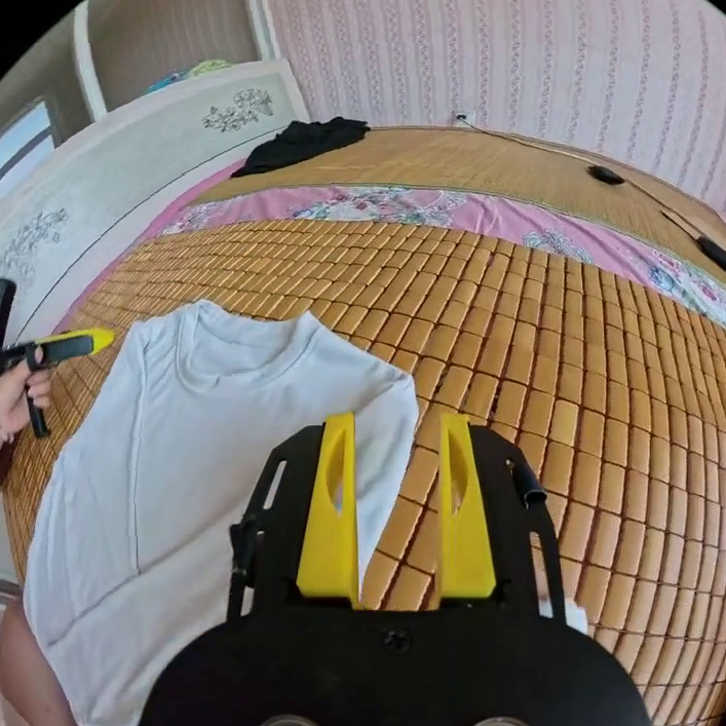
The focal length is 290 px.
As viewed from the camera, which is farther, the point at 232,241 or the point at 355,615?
the point at 232,241

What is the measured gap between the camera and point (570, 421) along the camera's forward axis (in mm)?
169

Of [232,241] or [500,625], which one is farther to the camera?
[232,241]

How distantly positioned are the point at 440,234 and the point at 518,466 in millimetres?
344

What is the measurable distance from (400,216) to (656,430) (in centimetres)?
41.6

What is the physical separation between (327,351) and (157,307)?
357mm

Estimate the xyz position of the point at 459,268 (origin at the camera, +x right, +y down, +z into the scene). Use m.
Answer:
(0.102, -0.106, 0.299)

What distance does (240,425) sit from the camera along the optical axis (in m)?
0.225

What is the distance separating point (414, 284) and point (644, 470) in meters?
0.264

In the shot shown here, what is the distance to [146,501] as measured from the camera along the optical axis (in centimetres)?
19.9

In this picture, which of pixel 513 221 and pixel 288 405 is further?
pixel 513 221

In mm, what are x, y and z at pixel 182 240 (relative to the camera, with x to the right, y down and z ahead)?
(-429, -302, 599)

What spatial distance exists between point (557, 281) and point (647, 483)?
0.721ft

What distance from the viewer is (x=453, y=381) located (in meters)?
0.211

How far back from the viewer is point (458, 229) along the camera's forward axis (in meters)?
0.358

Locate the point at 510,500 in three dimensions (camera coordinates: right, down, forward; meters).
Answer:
(0.041, 0.037, 0.067)

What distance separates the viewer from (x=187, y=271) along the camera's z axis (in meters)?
0.462

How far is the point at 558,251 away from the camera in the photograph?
30.5 centimetres

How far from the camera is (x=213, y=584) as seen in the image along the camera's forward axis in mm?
149

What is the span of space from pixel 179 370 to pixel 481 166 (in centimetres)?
68.6

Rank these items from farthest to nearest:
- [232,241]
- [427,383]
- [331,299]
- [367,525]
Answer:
[232,241]
[331,299]
[427,383]
[367,525]

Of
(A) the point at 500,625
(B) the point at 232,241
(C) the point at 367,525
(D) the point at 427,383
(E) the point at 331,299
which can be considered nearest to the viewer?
(A) the point at 500,625

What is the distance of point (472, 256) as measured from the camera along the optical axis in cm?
31.1
